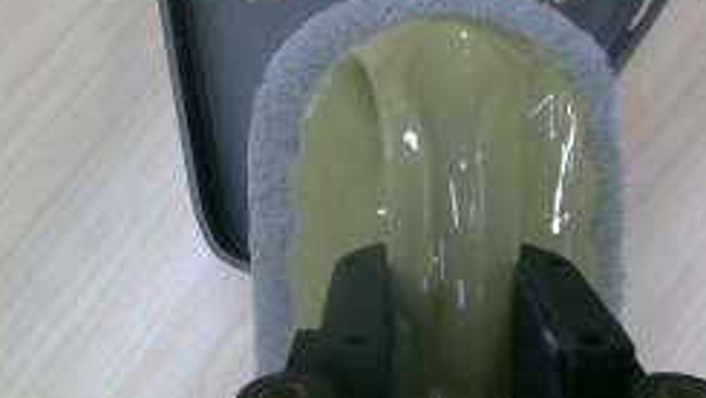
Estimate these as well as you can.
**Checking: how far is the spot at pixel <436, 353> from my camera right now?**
about 3.6 inches

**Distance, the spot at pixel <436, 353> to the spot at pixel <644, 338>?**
about 7.7 inches

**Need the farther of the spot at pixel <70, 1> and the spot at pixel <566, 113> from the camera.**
the spot at pixel <70, 1>

